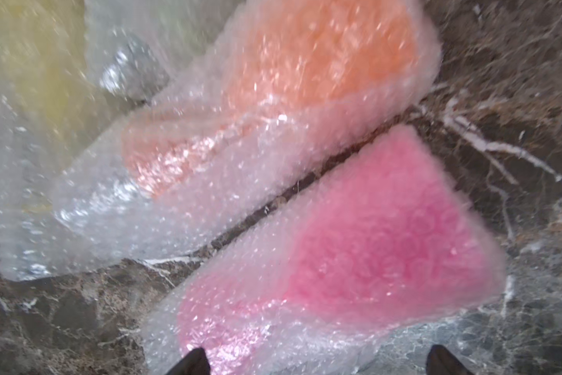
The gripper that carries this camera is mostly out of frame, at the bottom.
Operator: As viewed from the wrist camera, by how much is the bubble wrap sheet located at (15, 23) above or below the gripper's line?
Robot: 11.4 cm up
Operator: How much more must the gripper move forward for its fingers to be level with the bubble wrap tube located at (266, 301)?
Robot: 4.3 cm
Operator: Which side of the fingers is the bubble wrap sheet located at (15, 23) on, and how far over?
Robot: 19.8 cm left
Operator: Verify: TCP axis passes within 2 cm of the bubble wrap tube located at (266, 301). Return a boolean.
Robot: false
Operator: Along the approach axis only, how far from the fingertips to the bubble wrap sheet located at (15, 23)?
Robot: 13.8 cm
